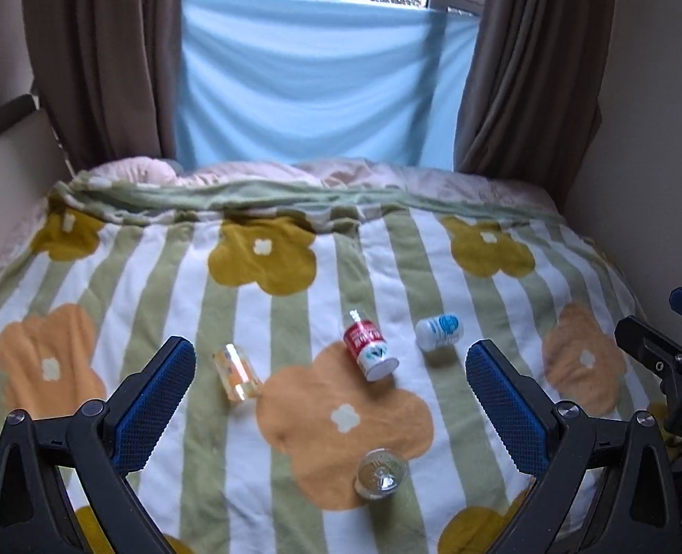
**Need depth of the red-and-white plastic bottle from the camera. (Unit: cm) Roughly is fine. Number only.**
52

**please estimate depth for the surface at (183, 159)
(Unit: cm) Roughly is fine. Number only.**
105

**I need to know: is the surface at (510, 350) nearer the camera than the surface at (570, 191) is? Write 1 for yes and 0 for no.**
1

**Who's farther from the camera here, the small white-and-blue cylindrical tub or the surface at (177, 145)?**
surface at (177, 145)

